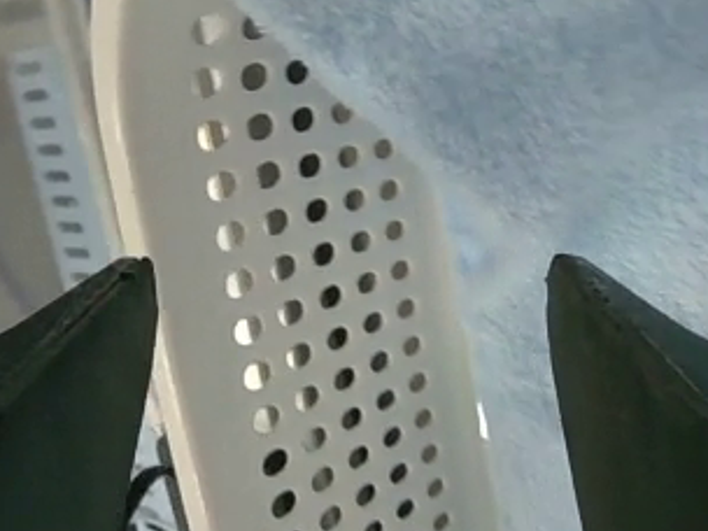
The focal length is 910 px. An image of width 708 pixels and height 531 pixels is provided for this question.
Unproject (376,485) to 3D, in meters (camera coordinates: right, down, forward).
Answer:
(0.006, 0.058, 0.251)

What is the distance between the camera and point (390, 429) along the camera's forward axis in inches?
10.04

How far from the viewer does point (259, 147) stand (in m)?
0.21

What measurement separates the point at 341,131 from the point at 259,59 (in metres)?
0.03

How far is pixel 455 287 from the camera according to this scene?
0.25 meters

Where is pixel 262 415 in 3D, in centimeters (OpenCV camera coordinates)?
(-2.2, 3.6, 22.5)

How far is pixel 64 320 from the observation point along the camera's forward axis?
0.11 metres

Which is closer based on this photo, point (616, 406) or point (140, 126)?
point (616, 406)

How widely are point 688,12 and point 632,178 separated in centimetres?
3.7

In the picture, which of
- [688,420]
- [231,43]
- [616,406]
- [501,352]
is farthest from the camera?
[501,352]

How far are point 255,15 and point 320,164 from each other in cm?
4.6

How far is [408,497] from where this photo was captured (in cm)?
26.0

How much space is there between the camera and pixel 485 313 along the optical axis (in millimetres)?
224

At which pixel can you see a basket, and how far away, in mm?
[285, 161], 215 mm

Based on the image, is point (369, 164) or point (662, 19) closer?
point (662, 19)

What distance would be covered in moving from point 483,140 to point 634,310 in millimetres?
84

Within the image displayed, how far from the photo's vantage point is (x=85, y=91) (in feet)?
1.08

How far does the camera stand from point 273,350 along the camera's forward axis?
22.1 centimetres
